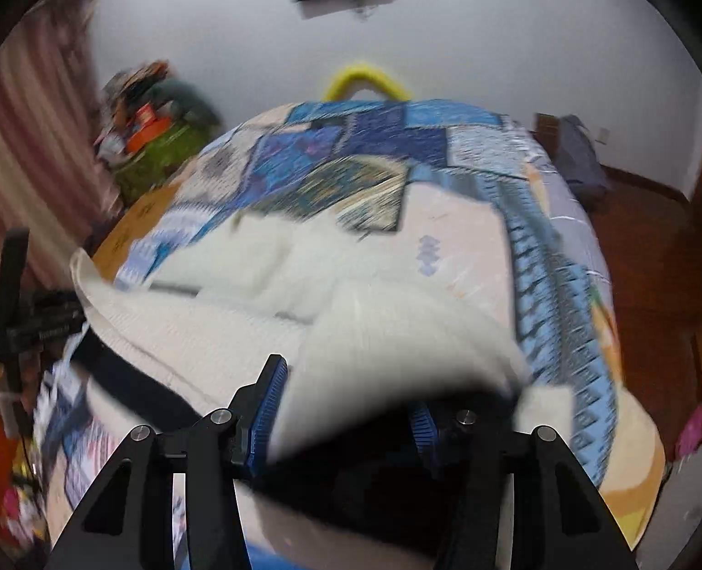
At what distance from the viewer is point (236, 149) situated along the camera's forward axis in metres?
0.58

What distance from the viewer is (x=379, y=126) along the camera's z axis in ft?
1.64

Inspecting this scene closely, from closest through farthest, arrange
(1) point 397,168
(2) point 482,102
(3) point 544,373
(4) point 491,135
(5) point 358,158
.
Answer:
(3) point 544,373 < (1) point 397,168 < (5) point 358,158 < (4) point 491,135 < (2) point 482,102

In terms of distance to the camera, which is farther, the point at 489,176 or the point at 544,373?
the point at 489,176

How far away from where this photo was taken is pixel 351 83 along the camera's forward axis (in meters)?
1.11

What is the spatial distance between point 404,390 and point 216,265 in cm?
21.4

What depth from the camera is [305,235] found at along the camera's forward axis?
22.4cm

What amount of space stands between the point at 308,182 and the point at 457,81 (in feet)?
3.80

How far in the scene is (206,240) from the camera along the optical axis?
0.28 m

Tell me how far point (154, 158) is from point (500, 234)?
1603mm

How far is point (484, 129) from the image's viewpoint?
423 millimetres

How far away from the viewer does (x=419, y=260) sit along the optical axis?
0.21 metres

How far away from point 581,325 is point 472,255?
101mm

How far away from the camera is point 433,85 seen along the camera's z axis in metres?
1.03

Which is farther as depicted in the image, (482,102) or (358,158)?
(482,102)

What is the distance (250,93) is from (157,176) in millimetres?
684

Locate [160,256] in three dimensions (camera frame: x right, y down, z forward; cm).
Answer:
(-38.1, -6.1, 47.3)

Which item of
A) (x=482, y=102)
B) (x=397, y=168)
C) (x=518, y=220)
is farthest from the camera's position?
(x=482, y=102)

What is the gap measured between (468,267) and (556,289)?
71 mm

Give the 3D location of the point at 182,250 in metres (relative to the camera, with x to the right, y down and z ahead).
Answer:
(-0.197, -0.042, 0.287)

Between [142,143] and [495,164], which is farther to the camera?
[142,143]

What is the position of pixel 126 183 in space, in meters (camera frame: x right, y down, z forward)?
(-1.387, -0.657, 1.264)

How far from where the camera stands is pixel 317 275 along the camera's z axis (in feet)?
0.65
